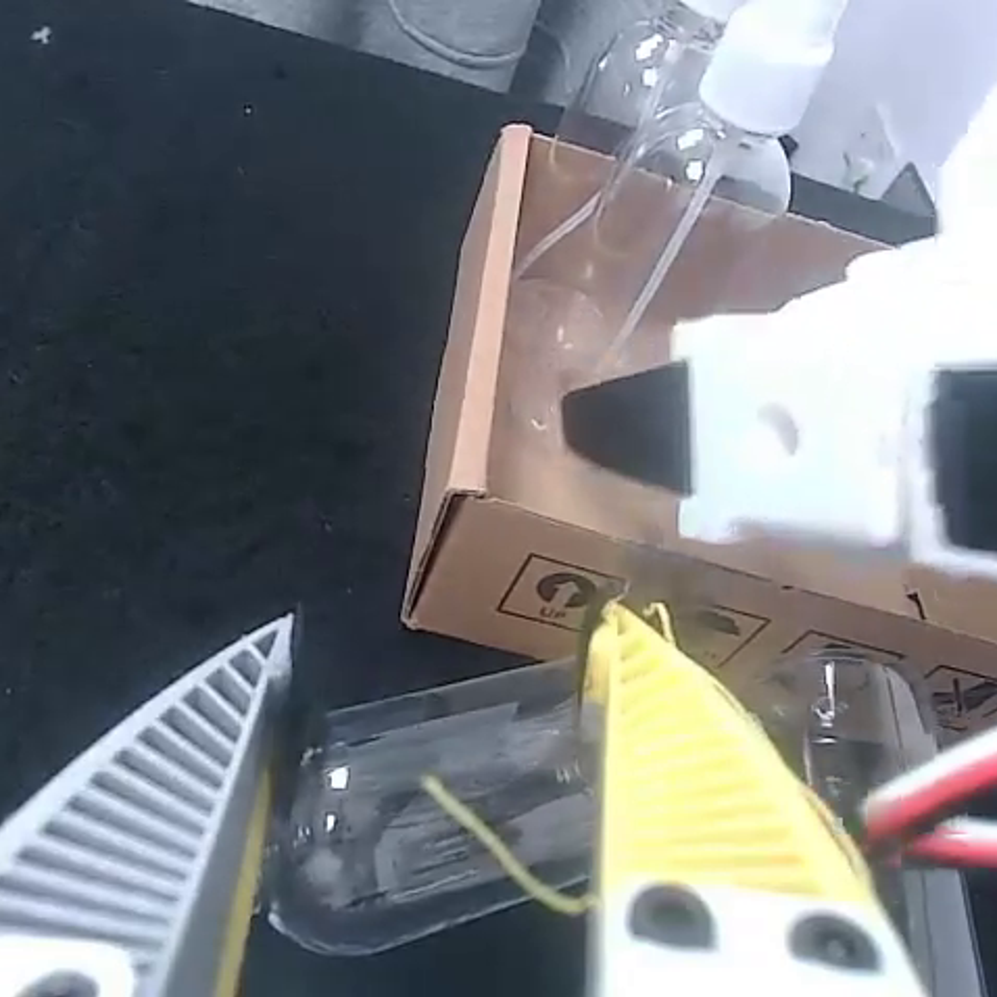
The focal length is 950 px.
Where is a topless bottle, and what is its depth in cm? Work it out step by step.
Location: (436, 816)
Edge pixels: (399, 695), (450, 927)
Size in the image = sqrt((450 - 399)^2 + (927 - 695)^2) = 238 px
Actual size ≈ 4.2 cm
Distance = focal length * actual size / size in the image = 950 * 4.2 / 238 = 16.8 cm
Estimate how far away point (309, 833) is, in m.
0.158
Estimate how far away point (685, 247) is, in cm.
25.3
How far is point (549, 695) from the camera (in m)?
0.189
